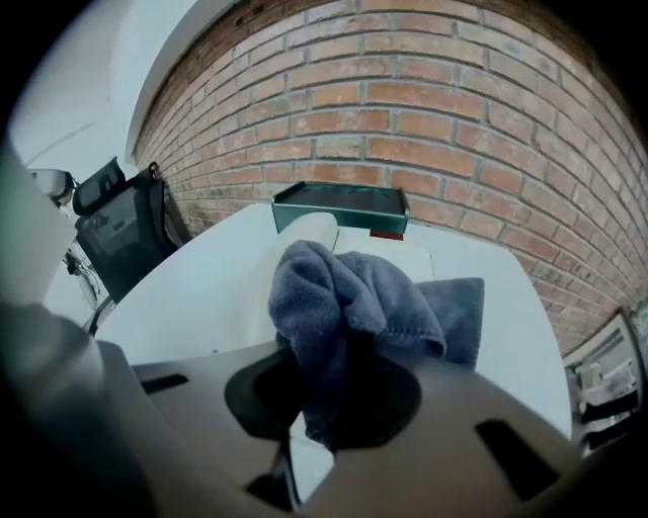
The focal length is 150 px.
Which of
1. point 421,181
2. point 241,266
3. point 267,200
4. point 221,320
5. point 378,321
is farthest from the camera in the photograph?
point 267,200

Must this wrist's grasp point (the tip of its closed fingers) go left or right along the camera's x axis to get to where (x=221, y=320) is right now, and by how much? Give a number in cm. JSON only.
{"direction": "left", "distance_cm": 13.7}

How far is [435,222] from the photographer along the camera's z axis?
31.4cm

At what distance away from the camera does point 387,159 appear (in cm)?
28.0

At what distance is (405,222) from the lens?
0.704ft

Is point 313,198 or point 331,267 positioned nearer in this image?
point 331,267

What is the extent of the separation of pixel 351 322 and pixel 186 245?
459 mm

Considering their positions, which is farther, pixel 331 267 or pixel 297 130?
pixel 297 130

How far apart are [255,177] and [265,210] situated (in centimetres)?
13.1

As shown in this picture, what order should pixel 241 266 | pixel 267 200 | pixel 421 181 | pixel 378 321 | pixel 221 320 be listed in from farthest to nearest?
pixel 267 200 > pixel 421 181 > pixel 241 266 > pixel 221 320 > pixel 378 321

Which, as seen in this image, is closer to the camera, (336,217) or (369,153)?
(336,217)

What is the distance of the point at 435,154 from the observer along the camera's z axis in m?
0.23

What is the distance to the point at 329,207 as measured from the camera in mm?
247

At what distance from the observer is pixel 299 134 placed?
31.2cm

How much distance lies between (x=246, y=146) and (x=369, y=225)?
0.46 meters

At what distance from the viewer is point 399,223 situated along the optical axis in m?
0.22

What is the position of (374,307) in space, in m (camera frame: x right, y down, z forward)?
(0.030, 0.031, 0.094)

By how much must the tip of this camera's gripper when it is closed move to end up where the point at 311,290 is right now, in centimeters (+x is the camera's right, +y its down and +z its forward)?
(-0.2, -3.5, -2.3)

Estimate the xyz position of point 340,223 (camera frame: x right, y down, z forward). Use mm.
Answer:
(22, -61, 253)

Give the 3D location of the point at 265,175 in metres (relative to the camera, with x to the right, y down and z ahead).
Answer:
(-0.194, -0.263, 0.425)

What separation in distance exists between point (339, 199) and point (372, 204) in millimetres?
62

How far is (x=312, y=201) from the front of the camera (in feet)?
0.89

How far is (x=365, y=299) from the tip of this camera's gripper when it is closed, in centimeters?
4.3

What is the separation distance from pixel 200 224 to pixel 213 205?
0.31 metres

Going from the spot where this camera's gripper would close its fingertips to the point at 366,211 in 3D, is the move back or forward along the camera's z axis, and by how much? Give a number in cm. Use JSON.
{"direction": "forward", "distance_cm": 12.4}

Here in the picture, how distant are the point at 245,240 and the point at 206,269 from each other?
0.348 feet

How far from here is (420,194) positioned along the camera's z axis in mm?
296
